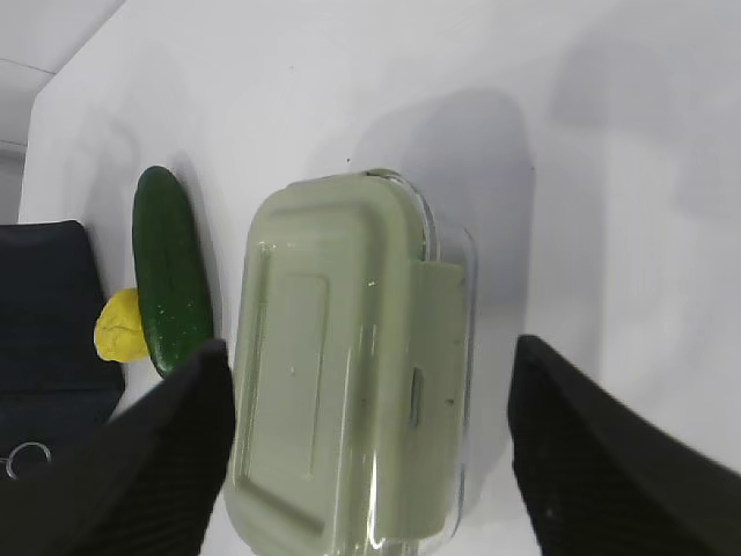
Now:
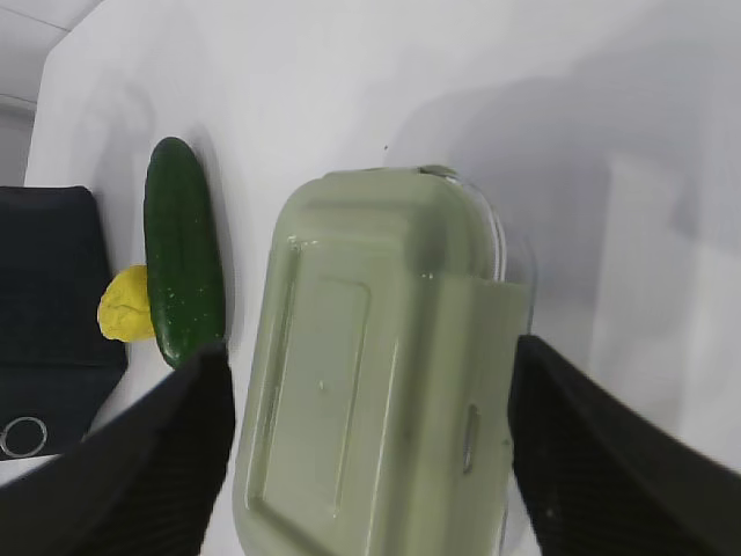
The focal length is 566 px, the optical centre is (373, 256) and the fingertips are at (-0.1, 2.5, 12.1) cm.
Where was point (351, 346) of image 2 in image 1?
[315, 331]
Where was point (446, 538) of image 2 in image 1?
[402, 486]
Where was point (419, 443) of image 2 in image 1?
[375, 407]
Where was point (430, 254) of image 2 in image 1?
[375, 244]
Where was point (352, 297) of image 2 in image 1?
[314, 288]
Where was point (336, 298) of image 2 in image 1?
[301, 291]
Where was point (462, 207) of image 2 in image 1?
[399, 201]
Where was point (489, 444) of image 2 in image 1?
[434, 402]
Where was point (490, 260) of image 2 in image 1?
[425, 243]
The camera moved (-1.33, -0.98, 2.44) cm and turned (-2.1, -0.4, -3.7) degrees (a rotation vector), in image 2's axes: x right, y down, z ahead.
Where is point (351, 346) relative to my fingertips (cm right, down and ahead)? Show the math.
Same point in image 1: (315, 331)
Lens distortion: small
Corrected for the turn = (315, 331) rotated by (2.1, 0.4, 3.7) degrees = (315, 306)
Shift in y = 306 - 346 = -40 px
Pixels from centre = 306 - 256 = 50 px
Depth = (focal length · move down - pixels from centre · move ahead) / shift = (566 · (-0.98) - 50 · 2.44) / (-40) = (-554.68 - 122) / (-40) = -676.68 / (-40) = 16.9 cm
Right of the camera = (x - centre x) · depth / focal length = (351 - 373) · 16.9 / 566 = -0.7 cm
Down from the camera = (y - centre y) · depth / focal length = (346 - 256) · 16.9 / 566 = 2.7 cm
From the fingertips = (right, down, depth) - fingertips = (-0.7, 2.7, 16.9) - (-0.1, 2.5, 12.1) = (-0.6, 0.2, 4.8) cm
Between the fingers? no
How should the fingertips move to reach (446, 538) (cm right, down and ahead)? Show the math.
Same point in image 1: (402, 486)
Lens distortion: small
Corrected for the turn = (402, 486) rotated by (2.1, 0.4, 3.7) degrees = (391, 464)
Shift in y = 464 - 538 = -74 px
Pixels from centre = 464 - 256 = 208 px
Depth = (focal length · move down - pixels from centre · move ahead) / shift = (566 · (-0.98) - 208 · 2.44) / (-74) = (-554.68 - 507.52) / (-74) = -1062.2 / (-74) = 14.4 cm
Right of the camera = (x - centre x) · depth / focal length = (446 - 373) · 14.4 / 566 = 1.9 cm
Down from the camera = (y - centre y) · depth / focal length = (538 - 256) · 14.4 / 566 = 7.2 cm
From the fingertips = (right, down, depth) - fingertips = (1.9, 7.2, 14.4) - (-0.1, 2.5, 12.1) = (2.0, 4.7, 2.3) cm
Between the fingers? no
